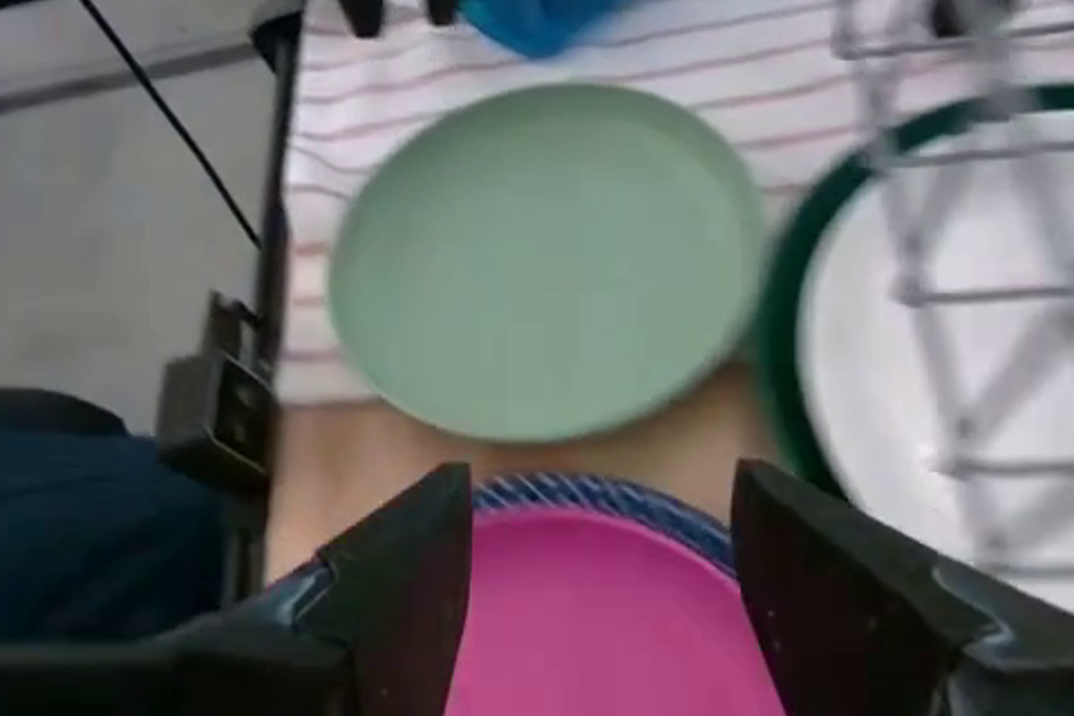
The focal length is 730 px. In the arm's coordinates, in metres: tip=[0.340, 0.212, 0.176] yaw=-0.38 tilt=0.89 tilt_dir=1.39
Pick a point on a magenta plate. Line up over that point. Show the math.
Magenta plate: at (600, 654)
Going straight down, the gripper lands at: (685, 651)
Offset right in the image ≈ -0.030 m
Offset up in the image ≈ 0.001 m
Image right, in the arm's axes = (cos(yaw), sin(yaw)) = (cos(-0.38), sin(-0.38)) = (0.929, -0.371)
Image up, in the arm's axes = (-sin(yaw), cos(yaw)) = (0.371, 0.929)
Move = offset right × image right + offset up × image up = -0.030 × (0.929, -0.371) + 0.001 × (0.371, 0.929) = (-0.027, 0.012) m
Goal = tip + move = (0.340, 0.212) + (-0.027, 0.012) = (0.313, 0.224) m
Distance to move = √((-0.027)² + 0.012²) = 0.030 m
Lined up before the move (within 0.02 m)? 0.030 ≥ 0.02, so no
